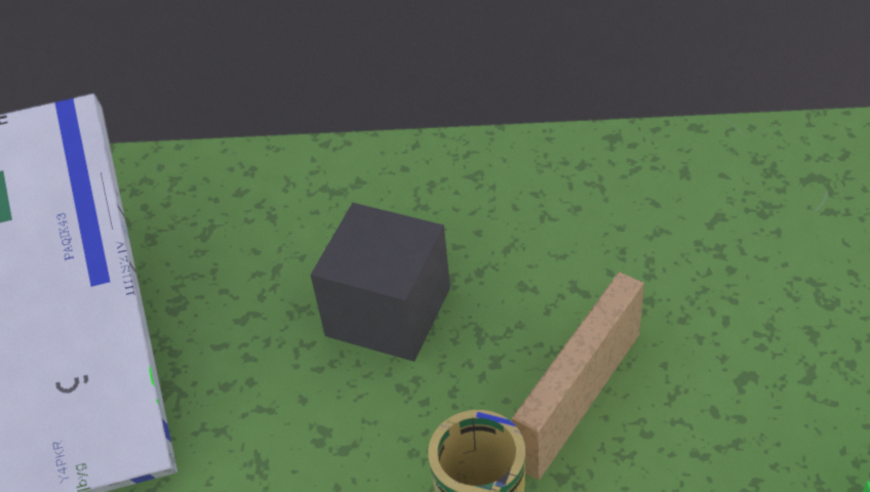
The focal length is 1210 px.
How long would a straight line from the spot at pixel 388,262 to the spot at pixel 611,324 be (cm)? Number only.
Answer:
9
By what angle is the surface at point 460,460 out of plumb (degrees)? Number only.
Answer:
2
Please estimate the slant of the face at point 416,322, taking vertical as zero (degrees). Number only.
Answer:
0
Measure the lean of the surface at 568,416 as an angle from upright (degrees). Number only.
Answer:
0
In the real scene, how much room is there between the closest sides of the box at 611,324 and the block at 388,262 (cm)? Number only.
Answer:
6
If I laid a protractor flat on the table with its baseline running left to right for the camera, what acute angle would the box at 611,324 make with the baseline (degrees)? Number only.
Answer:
56
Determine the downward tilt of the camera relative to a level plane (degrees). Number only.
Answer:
49
